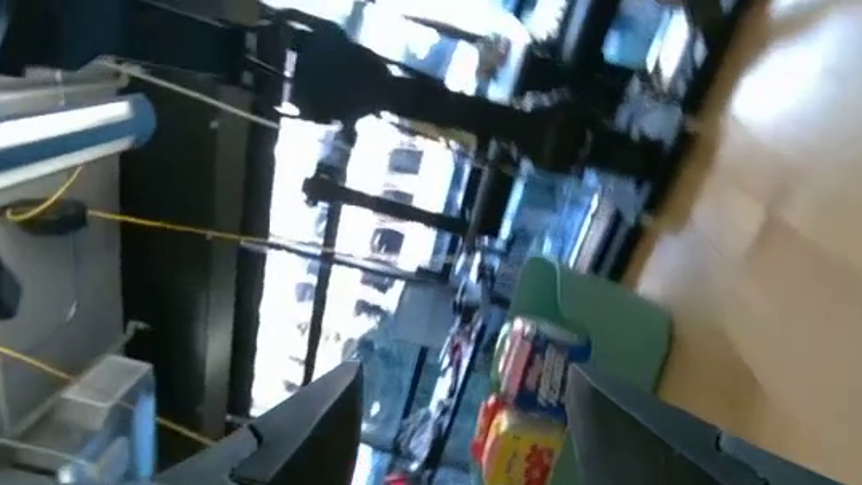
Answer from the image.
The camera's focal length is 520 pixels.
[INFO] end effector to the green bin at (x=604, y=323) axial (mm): 336
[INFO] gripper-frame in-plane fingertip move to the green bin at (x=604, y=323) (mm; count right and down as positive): (159, 129)
